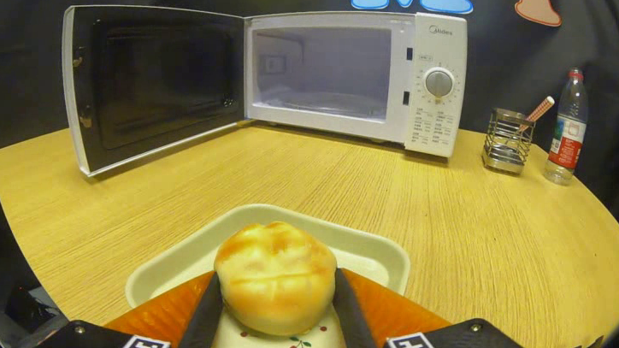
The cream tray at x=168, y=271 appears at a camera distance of 16.9 cm.
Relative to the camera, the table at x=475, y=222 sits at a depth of 26.2 cm.
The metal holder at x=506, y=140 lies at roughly 39.3 cm from the camera.
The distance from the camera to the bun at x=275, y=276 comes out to 12.5 cm.
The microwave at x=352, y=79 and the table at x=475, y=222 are 39.1 cm apart.
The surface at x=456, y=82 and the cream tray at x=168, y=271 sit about 41.8 cm from each other.
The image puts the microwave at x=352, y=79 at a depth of 52.4 cm.
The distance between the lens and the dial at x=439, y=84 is 34.4 cm.
